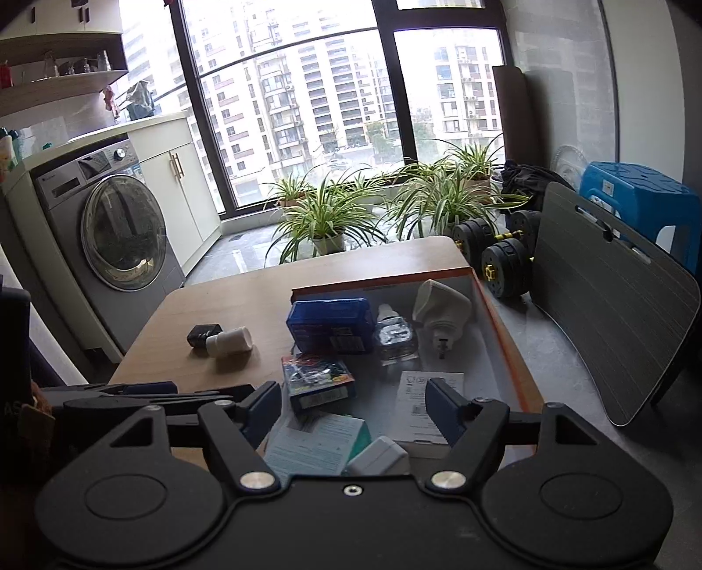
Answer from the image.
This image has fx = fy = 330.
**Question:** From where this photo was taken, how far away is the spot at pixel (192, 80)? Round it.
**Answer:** 144 cm

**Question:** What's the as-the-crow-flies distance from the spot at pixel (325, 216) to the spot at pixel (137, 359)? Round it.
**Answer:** 96 cm

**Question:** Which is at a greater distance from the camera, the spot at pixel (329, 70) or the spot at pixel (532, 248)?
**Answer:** the spot at pixel (329, 70)

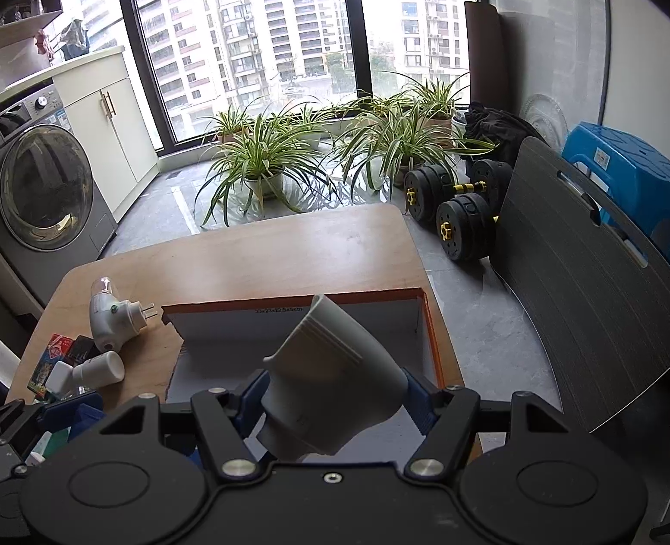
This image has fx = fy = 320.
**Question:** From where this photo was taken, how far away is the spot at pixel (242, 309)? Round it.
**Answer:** 24 cm

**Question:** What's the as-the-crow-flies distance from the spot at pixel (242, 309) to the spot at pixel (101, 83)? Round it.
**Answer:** 163 cm

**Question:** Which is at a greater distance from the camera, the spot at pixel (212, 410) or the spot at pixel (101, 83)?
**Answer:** the spot at pixel (101, 83)

